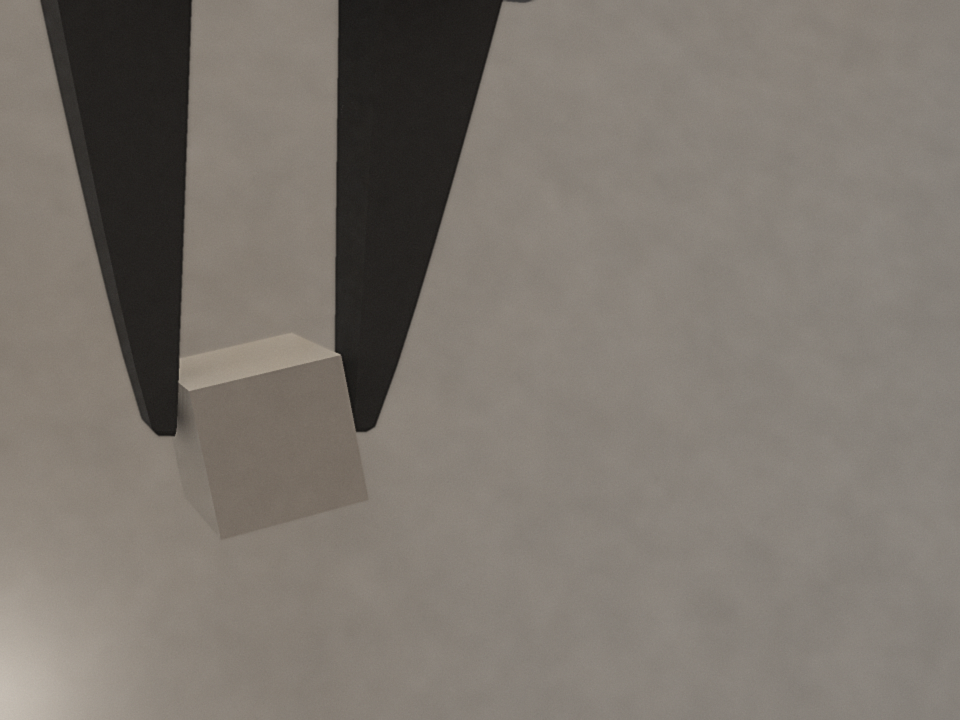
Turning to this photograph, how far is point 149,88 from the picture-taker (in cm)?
22.9

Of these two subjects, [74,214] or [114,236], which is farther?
[74,214]

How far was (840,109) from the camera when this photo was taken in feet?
5.455

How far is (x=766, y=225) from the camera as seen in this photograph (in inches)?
60.64

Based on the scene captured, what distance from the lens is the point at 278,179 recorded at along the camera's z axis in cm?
142.4

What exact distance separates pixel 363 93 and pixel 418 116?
0.010 metres

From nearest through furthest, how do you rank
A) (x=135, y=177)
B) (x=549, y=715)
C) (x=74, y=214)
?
(x=135, y=177) < (x=549, y=715) < (x=74, y=214)

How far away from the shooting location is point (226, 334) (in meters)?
1.317

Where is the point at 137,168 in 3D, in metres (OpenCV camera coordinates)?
(-0.052, -0.029, 0.231)

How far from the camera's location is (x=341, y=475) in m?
0.242

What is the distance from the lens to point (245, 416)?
23.5 cm

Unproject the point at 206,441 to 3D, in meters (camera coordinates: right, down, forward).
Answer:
(-0.042, 0.012, 0.233)

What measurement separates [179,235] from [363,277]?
3.1 centimetres

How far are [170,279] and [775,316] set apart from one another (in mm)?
1285

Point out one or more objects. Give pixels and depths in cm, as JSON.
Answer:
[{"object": "block", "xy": [266, 434], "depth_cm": 23.7}]

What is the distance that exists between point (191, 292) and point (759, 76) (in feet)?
2.275

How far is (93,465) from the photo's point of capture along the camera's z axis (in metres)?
1.219
